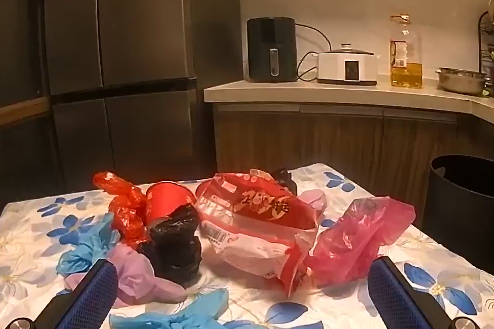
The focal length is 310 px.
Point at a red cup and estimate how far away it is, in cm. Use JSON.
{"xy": [169, 199], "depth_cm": 41.5}
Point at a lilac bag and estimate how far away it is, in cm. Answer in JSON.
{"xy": [140, 275], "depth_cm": 29.2}
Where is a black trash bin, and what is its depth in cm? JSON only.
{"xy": [480, 206], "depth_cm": 35.0}
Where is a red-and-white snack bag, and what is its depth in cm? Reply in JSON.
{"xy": [258, 231], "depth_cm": 32.6}
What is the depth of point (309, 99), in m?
0.989
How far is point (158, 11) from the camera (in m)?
0.881
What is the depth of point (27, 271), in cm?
32.2
